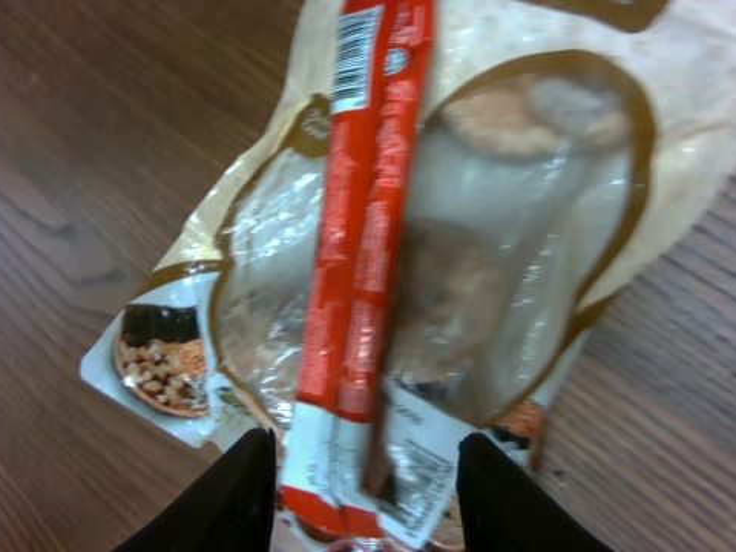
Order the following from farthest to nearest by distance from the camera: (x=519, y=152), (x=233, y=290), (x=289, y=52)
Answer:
(x=289, y=52) → (x=233, y=290) → (x=519, y=152)

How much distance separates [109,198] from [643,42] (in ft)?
0.689

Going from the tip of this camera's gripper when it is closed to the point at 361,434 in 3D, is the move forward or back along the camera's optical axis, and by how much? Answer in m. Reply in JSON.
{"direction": "forward", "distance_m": 0.042}

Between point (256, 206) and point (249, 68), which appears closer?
point (256, 206)

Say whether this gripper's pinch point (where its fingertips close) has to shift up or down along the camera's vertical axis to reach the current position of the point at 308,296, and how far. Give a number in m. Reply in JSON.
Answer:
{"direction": "up", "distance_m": 0.028}

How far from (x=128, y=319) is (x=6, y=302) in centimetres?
12.1

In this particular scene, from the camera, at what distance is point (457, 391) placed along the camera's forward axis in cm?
13.5

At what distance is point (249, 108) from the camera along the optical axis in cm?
19.4

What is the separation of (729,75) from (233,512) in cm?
14.4

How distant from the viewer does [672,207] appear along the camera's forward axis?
13.1 cm

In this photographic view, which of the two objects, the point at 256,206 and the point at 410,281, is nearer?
the point at 410,281

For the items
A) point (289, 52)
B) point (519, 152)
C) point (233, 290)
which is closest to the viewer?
point (519, 152)

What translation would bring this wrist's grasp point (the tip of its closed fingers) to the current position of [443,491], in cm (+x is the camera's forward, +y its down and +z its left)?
(3.7, 2.3, -2.0)

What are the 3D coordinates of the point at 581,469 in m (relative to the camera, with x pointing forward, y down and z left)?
(0.145, 0.057, -0.063)

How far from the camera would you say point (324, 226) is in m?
0.143

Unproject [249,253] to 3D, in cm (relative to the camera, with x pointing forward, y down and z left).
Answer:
(16.8, -0.7, 4.0)

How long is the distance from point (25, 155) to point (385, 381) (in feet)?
0.731

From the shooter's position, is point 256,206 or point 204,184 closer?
point 256,206

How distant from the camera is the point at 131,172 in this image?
21.7 cm

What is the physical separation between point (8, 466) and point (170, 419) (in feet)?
0.476

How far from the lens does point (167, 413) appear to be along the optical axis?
16.1 centimetres

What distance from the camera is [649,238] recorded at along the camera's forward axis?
134mm

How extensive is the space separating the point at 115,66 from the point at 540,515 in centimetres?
24.5

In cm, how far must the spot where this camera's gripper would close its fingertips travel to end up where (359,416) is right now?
4.2

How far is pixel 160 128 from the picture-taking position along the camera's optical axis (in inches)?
8.34

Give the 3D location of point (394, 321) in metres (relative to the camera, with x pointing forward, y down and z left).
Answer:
(0.141, 0.013, -0.008)

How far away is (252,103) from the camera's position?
7.62 inches
